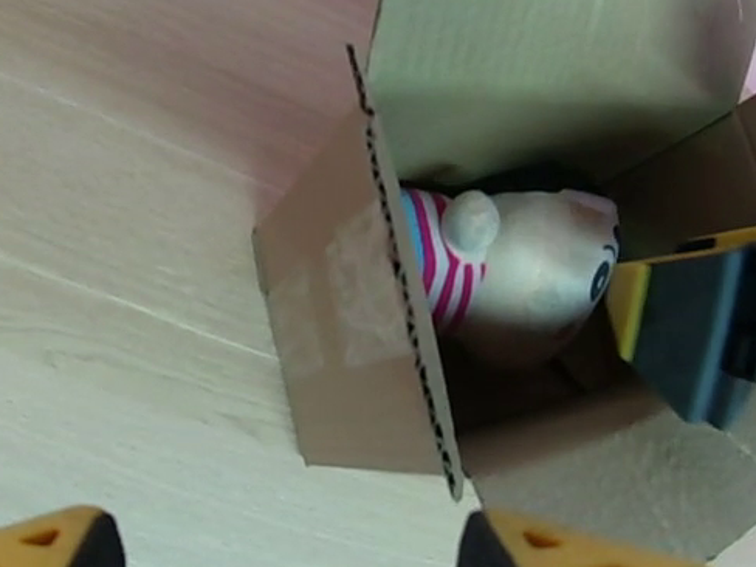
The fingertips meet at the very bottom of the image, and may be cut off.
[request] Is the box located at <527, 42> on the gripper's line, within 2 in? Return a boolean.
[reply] false
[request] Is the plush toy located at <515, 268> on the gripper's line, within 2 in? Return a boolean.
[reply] false
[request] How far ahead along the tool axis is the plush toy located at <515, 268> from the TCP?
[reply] approximately 7.2 in
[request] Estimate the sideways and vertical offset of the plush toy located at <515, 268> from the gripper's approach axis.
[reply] right by 4.1 in, then down by 2.6 in
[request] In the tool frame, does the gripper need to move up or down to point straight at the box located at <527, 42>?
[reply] up
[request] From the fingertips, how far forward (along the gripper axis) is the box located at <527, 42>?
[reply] approximately 6.7 in
